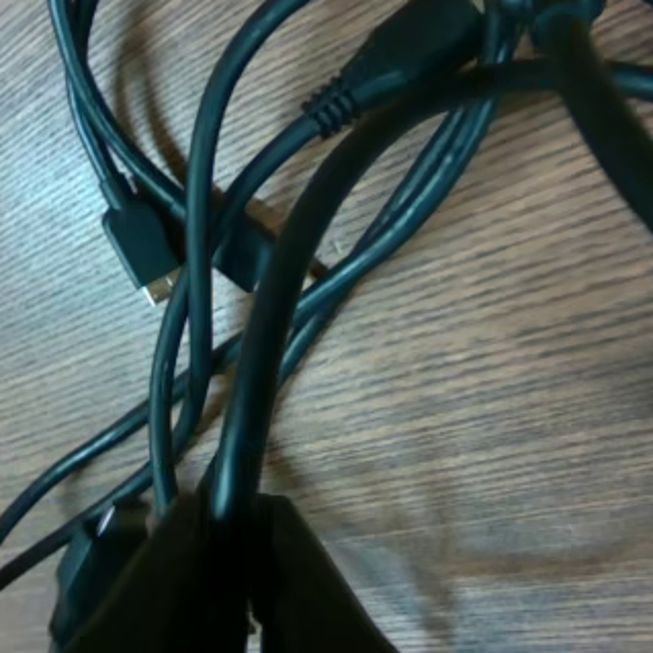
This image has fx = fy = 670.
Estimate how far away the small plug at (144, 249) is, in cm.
17.1
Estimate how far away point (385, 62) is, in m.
0.124
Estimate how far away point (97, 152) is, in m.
0.170
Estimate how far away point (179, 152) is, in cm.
16.9
